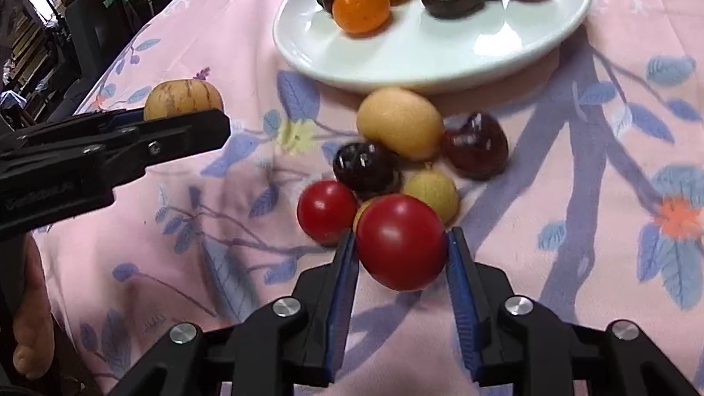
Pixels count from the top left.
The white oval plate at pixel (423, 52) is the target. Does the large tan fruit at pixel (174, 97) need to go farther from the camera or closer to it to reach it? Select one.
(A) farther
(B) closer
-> (A)
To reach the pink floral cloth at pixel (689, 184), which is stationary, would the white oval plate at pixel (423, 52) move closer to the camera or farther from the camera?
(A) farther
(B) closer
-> (B)
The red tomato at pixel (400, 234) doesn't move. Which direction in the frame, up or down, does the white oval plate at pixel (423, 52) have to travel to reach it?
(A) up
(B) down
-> (B)
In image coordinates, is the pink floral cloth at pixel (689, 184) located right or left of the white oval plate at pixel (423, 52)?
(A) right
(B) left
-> (A)
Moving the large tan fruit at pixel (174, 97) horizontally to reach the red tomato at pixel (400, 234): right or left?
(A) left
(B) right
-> (B)
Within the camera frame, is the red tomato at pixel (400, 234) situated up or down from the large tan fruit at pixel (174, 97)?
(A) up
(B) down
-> (B)
